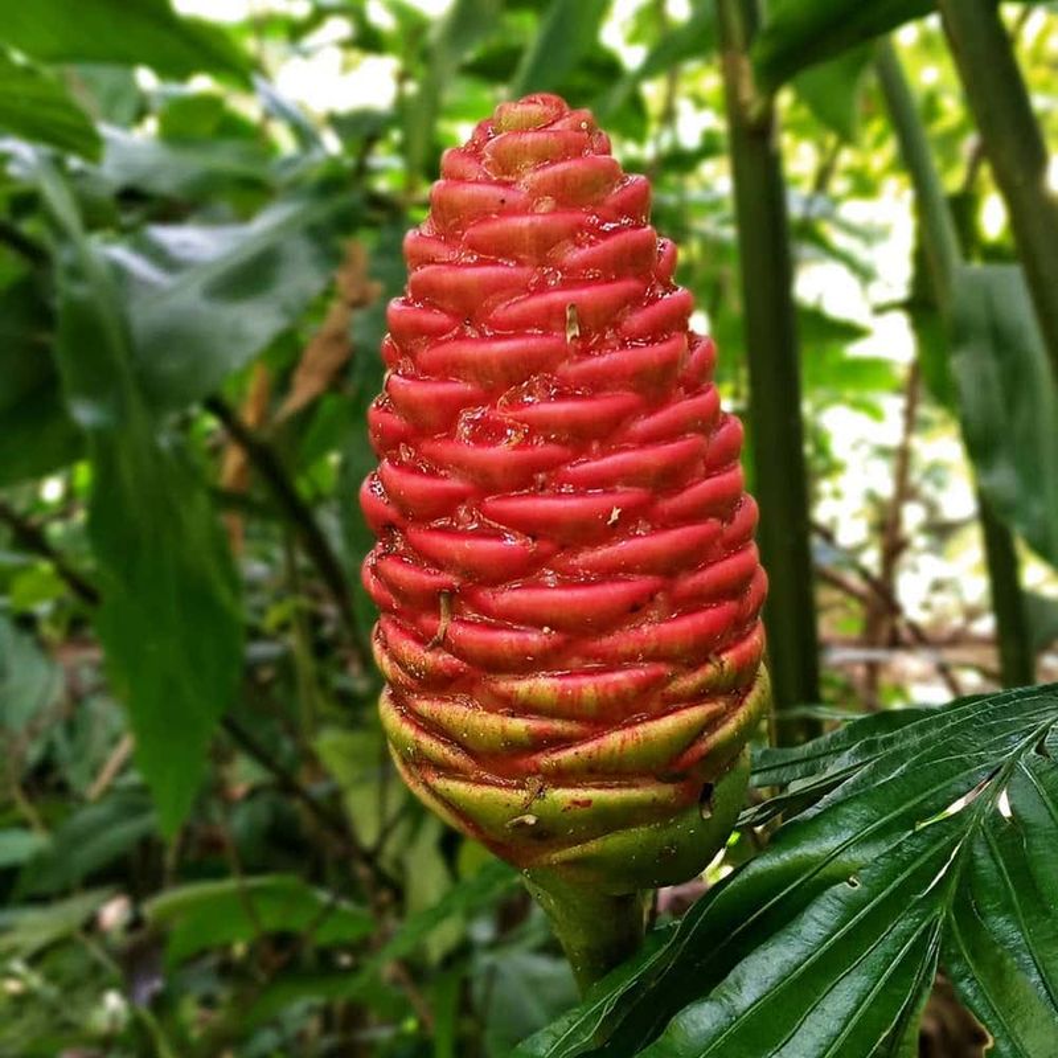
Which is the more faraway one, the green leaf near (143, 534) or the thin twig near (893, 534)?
the thin twig
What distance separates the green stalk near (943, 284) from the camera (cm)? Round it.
52 centimetres
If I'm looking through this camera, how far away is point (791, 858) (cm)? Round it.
34 centimetres
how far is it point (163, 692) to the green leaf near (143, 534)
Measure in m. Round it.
0.07 metres
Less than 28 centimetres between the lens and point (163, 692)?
no
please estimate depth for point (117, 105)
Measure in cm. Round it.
77 centimetres
